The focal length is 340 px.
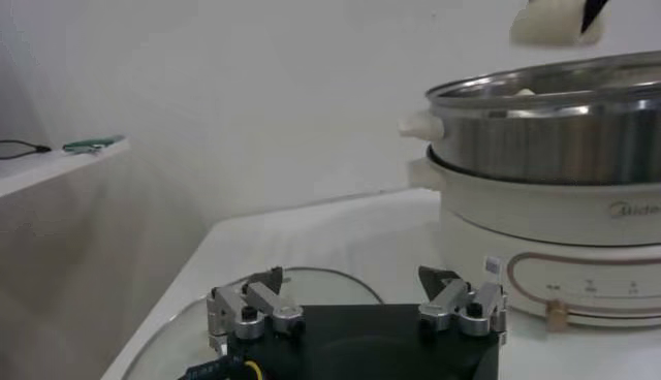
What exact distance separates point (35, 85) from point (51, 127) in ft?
0.267

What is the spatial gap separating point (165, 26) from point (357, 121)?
395 millimetres

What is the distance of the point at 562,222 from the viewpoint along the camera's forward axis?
0.279m

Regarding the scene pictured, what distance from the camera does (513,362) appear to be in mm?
298

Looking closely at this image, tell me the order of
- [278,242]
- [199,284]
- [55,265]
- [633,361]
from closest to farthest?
[633,361]
[199,284]
[278,242]
[55,265]

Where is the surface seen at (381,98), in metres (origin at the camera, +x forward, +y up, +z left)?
(0.659, 0.183, -0.093)

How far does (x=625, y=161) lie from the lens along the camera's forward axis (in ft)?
0.803

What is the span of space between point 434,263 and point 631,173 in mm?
253

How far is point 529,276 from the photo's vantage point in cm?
31.2

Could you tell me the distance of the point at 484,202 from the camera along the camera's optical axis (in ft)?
1.054

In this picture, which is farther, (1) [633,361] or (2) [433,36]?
(2) [433,36]

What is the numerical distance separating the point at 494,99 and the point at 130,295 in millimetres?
882

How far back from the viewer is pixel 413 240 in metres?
0.526

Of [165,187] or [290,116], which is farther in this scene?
[165,187]

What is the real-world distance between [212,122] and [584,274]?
0.635 meters

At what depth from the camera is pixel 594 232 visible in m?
0.271

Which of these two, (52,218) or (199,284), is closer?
(199,284)

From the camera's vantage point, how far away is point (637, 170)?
24.4 cm

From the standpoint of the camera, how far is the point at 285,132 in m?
0.682

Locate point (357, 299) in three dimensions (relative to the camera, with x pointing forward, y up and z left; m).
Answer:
(0.407, -0.128, -0.029)

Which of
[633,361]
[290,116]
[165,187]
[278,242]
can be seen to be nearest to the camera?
[633,361]

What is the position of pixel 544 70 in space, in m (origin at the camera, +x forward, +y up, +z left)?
(0.455, 0.166, -0.286)

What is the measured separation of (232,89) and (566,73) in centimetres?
54.6
